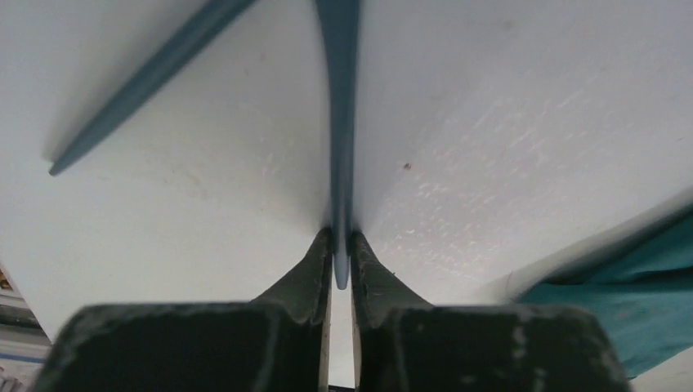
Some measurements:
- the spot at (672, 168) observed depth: 10.8 centimetres
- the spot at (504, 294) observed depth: 18.9 centimetres
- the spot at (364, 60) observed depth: 8.5 centimetres
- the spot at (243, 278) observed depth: 18.8 centimetres
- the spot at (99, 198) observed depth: 13.5 centimetres
